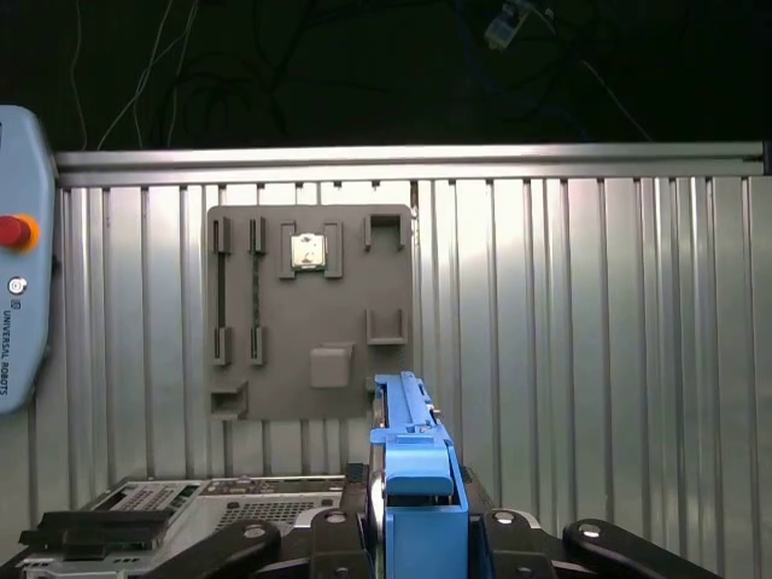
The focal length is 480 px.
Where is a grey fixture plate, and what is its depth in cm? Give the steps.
Position in the image: (306, 315)
Edges: (309, 205), (309, 419)
Apparent span = 419 - 205 = 214 px
Actual span ≈ 21.6 cm
Depth = focal length × actual span / apparent span = 480 × 21.6 / 214 = 48.4 cm
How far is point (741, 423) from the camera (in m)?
0.502
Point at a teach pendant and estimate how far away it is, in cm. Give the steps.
Position in the image: (19, 265)
Edges: (28, 110), (28, 398)
Apparent span = 398 - 110 = 288 px
Actual span ≈ 27.8 cm
Depth = focal length × actual span / apparent span = 480 × 27.8 / 288 = 46.3 cm
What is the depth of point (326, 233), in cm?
47.5
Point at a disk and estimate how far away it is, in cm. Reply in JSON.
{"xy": [413, 465], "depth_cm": 12.1}
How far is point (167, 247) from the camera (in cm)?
48.7
